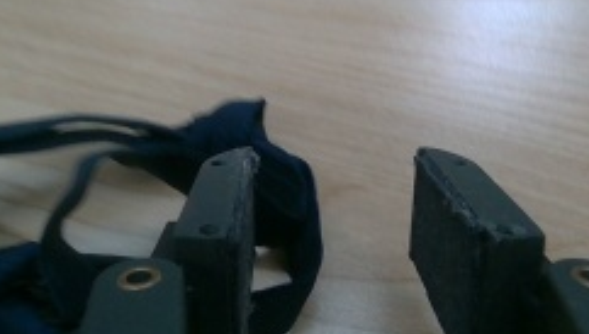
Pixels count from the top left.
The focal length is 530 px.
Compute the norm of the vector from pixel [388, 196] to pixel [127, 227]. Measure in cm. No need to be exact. roughly 6 cm
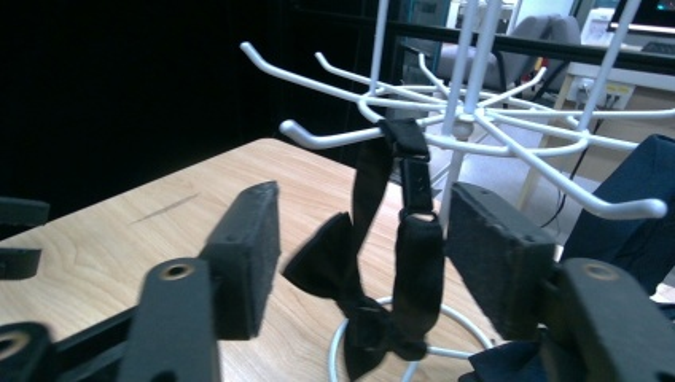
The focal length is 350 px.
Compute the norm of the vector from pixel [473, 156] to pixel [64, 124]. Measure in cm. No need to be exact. roughly 198 cm
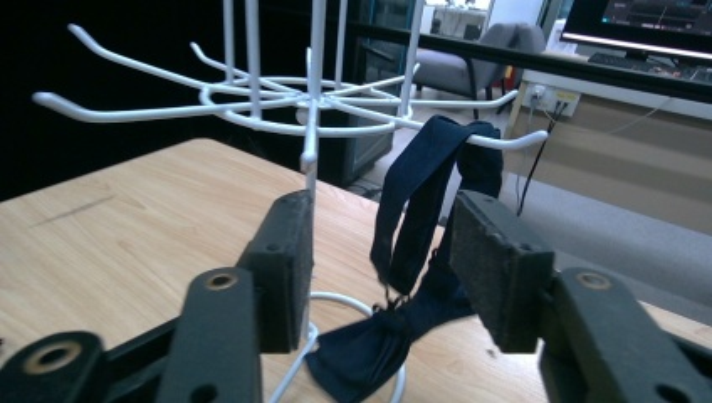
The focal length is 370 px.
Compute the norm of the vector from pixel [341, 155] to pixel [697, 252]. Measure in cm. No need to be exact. roughly 167 cm
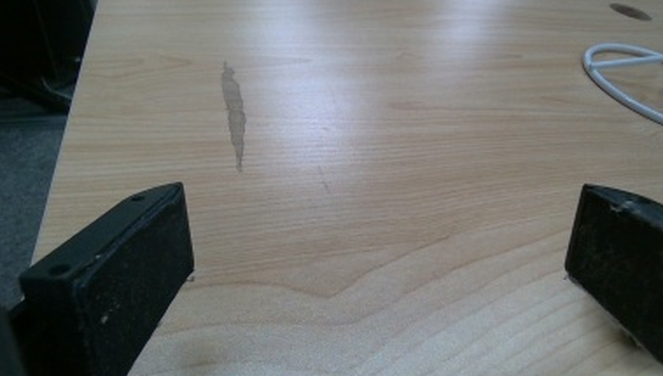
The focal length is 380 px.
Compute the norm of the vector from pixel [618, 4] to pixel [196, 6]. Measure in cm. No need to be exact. roughly 48 cm
